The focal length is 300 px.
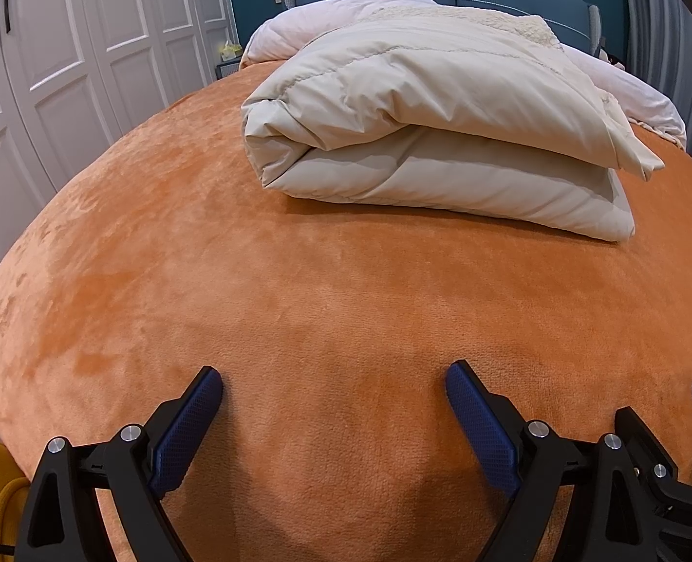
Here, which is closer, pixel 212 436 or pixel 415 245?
pixel 212 436

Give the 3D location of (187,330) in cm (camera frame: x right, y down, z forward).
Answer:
(-8.3, 2.6, 14.1)

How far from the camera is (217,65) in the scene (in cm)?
141.4

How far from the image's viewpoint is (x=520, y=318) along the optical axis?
0.133m

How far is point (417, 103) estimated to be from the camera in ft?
0.405

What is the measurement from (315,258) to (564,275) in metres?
0.151

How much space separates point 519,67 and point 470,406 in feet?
0.512

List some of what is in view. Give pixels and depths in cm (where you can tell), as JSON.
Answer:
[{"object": "cream padded garment", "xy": [436, 127], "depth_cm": 13.9}, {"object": "orange bed cover", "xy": [188, 278], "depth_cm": 16.5}, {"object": "pale pink duvet", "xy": [314, 15]}]

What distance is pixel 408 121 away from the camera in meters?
0.136

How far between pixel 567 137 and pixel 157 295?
249 millimetres

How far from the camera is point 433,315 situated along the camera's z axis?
139mm

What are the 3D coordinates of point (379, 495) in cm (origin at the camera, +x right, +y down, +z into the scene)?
(1.3, 7.8, 8.9)

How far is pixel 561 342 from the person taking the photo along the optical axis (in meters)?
0.121

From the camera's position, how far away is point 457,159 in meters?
0.154

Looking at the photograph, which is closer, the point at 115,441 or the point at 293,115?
the point at 115,441

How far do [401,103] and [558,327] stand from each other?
0.447 feet

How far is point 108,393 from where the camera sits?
116 millimetres

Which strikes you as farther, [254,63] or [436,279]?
[254,63]
